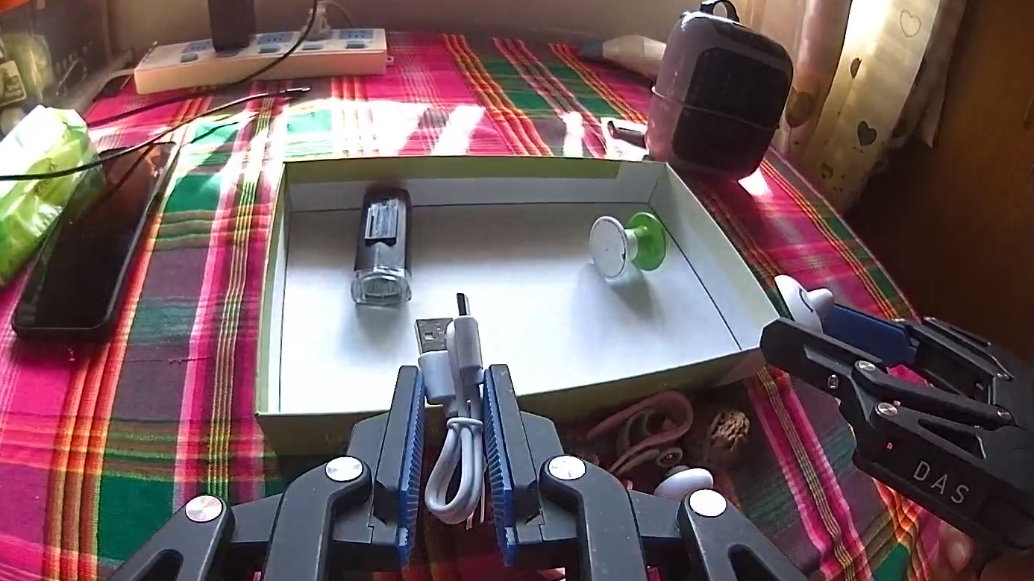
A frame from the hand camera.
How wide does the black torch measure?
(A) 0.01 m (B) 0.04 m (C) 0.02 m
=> C
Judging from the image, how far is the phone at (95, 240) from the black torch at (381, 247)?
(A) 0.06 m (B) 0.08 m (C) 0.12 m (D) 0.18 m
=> D
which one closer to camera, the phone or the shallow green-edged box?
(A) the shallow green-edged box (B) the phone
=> A
